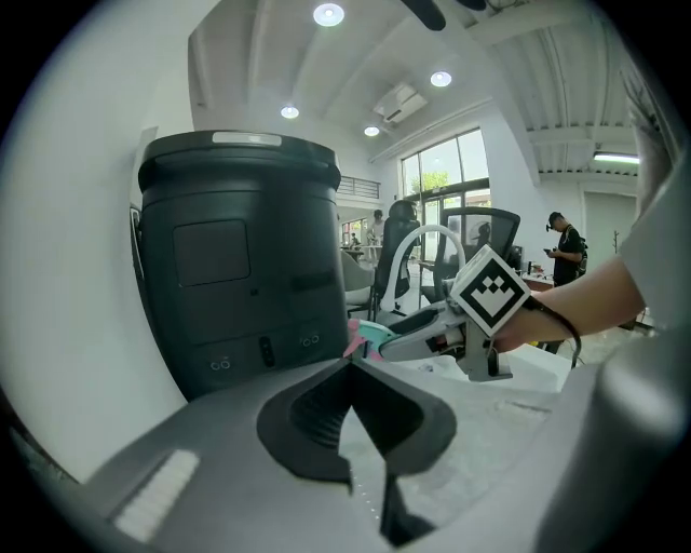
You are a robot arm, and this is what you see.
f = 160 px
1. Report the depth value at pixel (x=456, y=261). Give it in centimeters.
85.4 centimeters.
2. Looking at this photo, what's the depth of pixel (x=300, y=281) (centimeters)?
37.9 centimeters.
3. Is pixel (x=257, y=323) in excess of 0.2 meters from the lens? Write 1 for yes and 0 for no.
1
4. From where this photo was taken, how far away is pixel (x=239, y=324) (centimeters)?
30.6 centimeters.
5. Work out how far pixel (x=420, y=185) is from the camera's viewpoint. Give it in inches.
190.1 inches.
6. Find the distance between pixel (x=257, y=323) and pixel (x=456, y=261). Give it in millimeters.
1008 millimeters.
